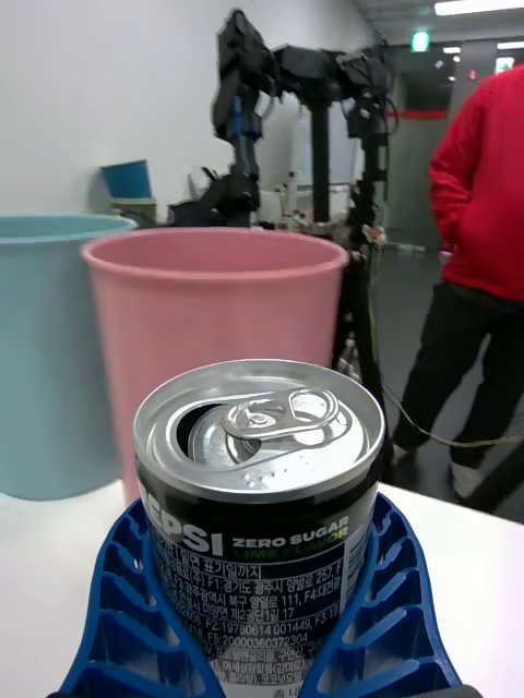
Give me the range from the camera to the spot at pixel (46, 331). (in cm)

About 31 cm

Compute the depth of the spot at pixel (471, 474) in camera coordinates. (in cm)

About 155 cm

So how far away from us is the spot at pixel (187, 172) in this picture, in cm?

About 237 cm

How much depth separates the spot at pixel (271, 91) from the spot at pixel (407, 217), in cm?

About 551 cm

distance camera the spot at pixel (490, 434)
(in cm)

About 150 cm

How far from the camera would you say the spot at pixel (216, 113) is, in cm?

About 58 cm

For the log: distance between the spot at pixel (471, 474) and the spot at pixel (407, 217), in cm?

About 530 cm

